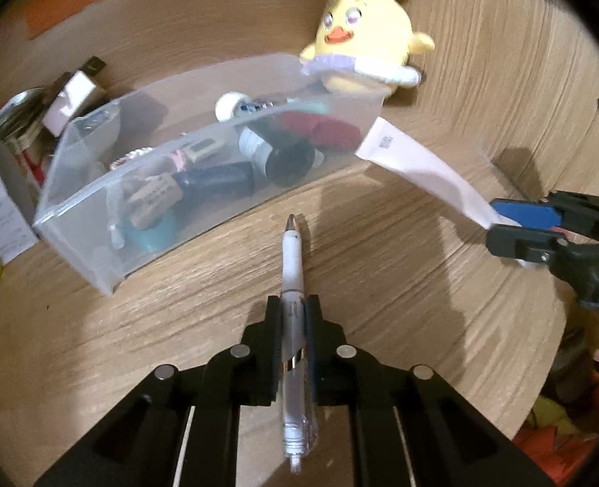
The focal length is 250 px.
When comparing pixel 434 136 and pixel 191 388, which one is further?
pixel 434 136

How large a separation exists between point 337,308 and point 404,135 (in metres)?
0.107

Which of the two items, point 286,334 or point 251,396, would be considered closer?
point 251,396

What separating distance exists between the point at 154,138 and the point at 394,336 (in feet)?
0.921

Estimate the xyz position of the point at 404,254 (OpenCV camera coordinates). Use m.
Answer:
(0.071, 0.008, 0.159)

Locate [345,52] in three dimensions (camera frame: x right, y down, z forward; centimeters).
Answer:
(5.8, -23.4, 23.6)

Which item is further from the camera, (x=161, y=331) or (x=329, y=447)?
(x=161, y=331)

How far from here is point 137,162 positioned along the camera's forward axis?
93 mm

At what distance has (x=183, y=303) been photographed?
0.436 ft

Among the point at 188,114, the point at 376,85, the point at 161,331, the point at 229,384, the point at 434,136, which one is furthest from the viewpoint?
the point at 434,136

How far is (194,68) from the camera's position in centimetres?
26.0

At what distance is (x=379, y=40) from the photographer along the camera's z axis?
21.5 centimetres

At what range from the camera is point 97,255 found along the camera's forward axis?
109 millimetres

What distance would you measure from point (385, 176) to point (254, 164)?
123mm

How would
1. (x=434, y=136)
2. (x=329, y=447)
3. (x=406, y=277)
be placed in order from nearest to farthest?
(x=329, y=447), (x=406, y=277), (x=434, y=136)

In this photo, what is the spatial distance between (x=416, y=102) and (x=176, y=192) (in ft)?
1.258

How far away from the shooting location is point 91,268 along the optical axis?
0.110m

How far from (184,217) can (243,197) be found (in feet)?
0.139

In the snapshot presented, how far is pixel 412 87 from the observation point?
0.314 m

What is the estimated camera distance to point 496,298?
0.138 metres

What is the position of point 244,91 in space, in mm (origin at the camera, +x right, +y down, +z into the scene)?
(-62, -177, 245)

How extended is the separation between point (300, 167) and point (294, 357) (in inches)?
5.11

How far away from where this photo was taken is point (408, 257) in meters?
0.158
